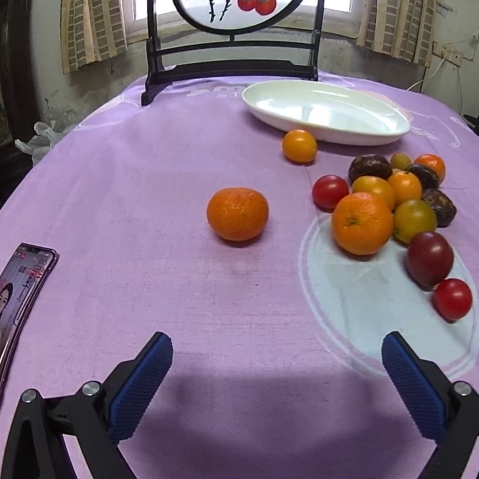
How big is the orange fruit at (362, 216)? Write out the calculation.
Actual span: about 4.4 cm
Endpoints: (362, 192), (362, 255)
Apparent span = 255 - 192 = 63 px
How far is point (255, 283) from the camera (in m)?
0.167
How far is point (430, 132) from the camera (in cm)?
36.5
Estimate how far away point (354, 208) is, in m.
0.165
